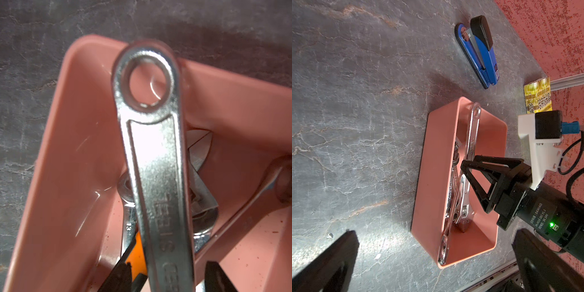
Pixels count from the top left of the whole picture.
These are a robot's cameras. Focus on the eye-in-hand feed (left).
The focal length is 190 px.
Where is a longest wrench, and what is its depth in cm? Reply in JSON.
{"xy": [159, 176], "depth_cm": 8.0}
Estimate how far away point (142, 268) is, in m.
0.139
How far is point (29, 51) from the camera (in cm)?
17.8
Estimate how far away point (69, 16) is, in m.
0.173
